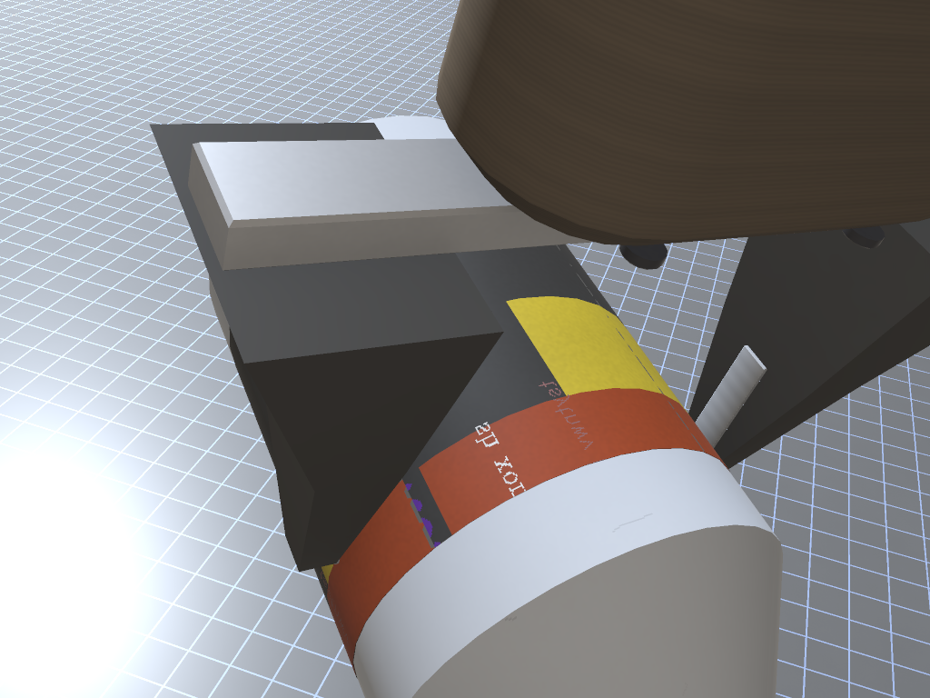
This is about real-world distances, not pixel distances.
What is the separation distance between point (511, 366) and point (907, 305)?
56mm

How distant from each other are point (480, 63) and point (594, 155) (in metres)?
0.01

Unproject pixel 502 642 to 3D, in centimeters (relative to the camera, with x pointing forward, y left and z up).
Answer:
(12.8, -0.5, -3.7)

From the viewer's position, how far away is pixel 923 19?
3.61 inches

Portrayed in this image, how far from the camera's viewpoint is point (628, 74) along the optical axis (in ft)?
0.28

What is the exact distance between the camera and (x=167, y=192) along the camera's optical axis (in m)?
0.82

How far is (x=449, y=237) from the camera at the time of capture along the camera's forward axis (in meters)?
0.10

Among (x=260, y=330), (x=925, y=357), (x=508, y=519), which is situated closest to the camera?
(x=260, y=330)

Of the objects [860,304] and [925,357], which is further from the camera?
[925,357]

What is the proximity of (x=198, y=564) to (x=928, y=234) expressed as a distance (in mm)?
420

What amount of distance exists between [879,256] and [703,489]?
0.135 ft

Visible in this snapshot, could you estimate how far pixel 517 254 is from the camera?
167 mm

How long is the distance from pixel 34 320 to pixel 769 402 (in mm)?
585

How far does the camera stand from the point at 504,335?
152 millimetres

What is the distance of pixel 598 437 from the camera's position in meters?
0.14

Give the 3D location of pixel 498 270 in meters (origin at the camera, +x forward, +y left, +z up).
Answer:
(0.162, -0.005, 0.013)

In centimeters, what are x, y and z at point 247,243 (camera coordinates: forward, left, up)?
(9.3, 2.0, 1.0)

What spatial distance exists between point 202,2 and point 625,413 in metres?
1.25

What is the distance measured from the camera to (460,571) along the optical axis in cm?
13.4

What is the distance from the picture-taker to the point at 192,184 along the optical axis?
100 millimetres

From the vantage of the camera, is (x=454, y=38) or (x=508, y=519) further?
(x=508, y=519)

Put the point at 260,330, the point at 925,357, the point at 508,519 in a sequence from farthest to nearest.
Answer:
the point at 925,357 > the point at 508,519 > the point at 260,330
